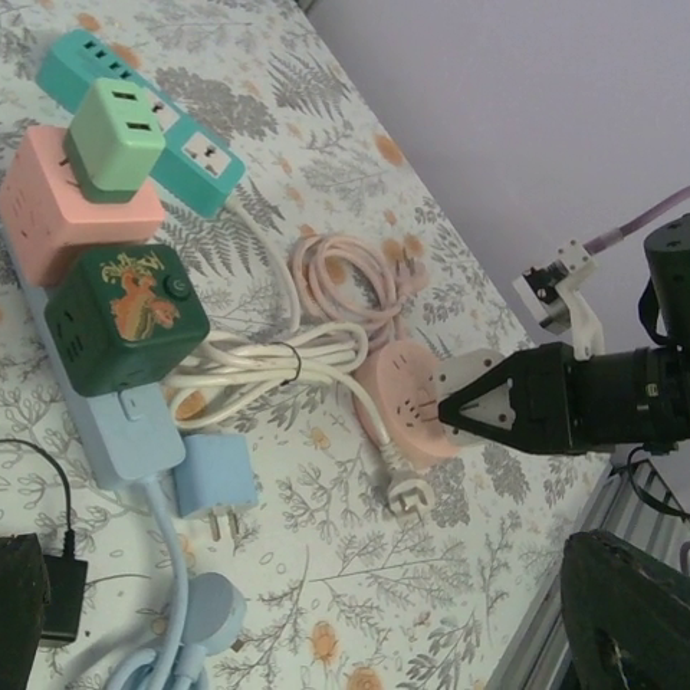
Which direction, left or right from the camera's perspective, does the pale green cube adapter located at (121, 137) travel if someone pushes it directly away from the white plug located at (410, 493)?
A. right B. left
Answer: B
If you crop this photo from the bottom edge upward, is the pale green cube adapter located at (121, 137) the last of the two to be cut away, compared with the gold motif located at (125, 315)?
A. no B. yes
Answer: B
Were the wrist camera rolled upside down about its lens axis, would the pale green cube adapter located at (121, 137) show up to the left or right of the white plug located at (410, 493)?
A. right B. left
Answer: A
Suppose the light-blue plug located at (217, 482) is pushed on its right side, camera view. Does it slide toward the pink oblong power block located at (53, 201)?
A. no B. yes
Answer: B
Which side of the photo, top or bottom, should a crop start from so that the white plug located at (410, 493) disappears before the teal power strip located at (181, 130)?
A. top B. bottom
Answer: B
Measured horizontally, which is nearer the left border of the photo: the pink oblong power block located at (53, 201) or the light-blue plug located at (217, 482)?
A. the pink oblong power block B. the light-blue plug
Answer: A
